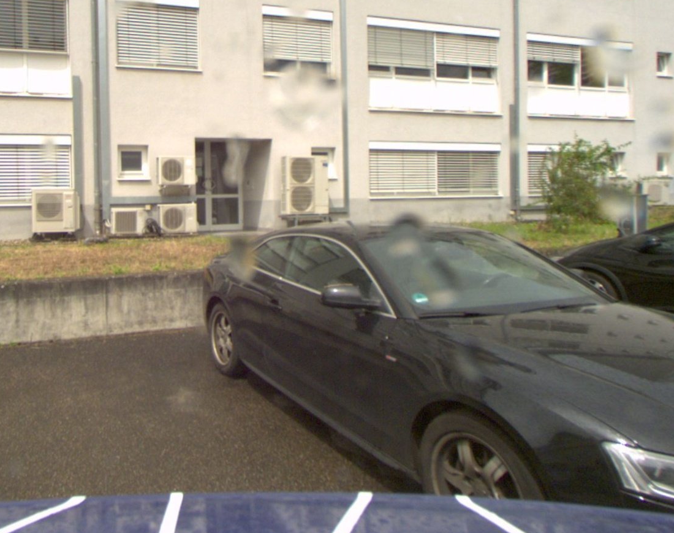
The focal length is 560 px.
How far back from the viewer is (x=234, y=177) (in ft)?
46.9

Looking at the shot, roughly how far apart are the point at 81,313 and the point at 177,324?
1136mm

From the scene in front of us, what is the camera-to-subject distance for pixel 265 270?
4.68 metres

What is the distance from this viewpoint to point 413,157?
15192 mm

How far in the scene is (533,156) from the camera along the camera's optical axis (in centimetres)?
1753

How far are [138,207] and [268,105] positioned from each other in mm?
3863

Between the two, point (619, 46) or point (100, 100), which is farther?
point (619, 46)

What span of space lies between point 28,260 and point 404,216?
31.7 ft

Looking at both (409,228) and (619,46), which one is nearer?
(409,228)

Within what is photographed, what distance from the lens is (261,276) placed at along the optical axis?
473 cm

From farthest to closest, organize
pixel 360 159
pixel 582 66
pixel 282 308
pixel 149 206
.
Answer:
pixel 582 66, pixel 360 159, pixel 149 206, pixel 282 308

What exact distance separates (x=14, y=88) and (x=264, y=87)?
5.50 m

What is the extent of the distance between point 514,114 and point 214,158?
323 inches

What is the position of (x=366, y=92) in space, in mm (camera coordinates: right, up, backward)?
(594, 4250, -14065)

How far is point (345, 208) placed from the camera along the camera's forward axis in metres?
14.0

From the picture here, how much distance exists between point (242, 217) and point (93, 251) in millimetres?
5275

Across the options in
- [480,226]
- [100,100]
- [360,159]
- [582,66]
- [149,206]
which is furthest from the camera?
[582,66]

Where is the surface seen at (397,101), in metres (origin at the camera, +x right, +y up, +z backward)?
(1.39, 4.18, -14.81)

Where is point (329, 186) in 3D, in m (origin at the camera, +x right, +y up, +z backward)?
(-0.28, 1.90, -13.76)

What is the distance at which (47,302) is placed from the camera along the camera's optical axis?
17.8 feet

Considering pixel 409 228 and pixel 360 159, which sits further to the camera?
pixel 409 228

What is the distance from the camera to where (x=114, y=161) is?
422 inches

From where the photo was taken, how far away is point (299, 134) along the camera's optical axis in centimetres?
1316
